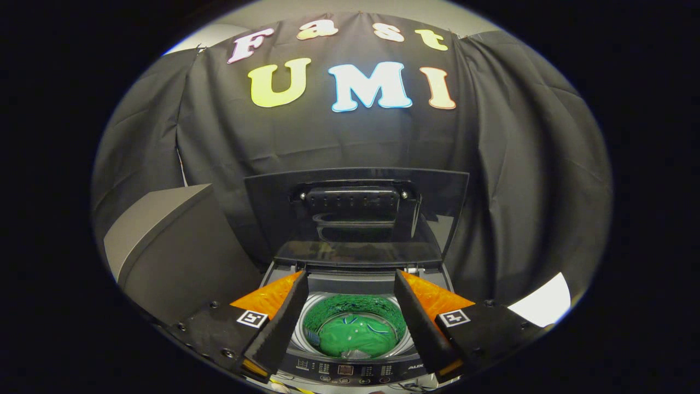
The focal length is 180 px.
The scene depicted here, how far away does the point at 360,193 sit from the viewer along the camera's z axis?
0.255m

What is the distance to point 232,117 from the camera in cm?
63.8

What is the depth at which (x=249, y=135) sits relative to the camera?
707mm

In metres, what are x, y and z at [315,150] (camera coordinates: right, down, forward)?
(-0.179, -0.281, 0.768)

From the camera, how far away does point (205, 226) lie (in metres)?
0.236

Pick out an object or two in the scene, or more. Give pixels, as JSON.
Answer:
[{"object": "small top-loading washing machine", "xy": [350, 369]}, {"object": "green garment", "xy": [359, 337]}, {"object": "grey box-like cabinet", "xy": [164, 240]}]

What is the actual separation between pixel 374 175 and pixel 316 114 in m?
0.650

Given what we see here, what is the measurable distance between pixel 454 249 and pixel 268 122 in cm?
130.5

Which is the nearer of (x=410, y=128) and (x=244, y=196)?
(x=410, y=128)

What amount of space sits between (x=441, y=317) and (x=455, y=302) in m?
0.026

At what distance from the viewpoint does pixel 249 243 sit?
3.140 feet

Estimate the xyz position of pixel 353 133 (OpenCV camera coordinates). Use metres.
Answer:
(-0.005, -0.364, 0.740)

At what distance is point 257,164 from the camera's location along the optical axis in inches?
30.45

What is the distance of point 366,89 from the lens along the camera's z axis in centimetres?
64.6

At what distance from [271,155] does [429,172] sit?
757 mm

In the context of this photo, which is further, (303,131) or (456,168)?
(456,168)

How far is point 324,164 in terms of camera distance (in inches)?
31.35

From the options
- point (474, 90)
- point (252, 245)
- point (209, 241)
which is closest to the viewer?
point (209, 241)
